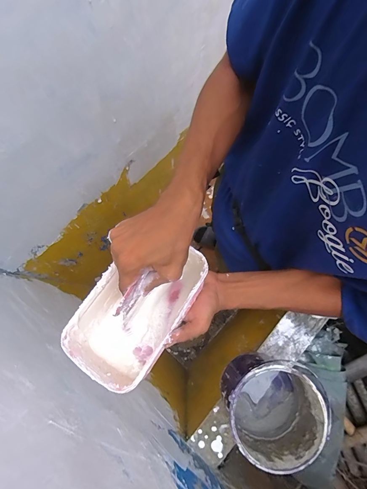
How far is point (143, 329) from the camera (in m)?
0.319
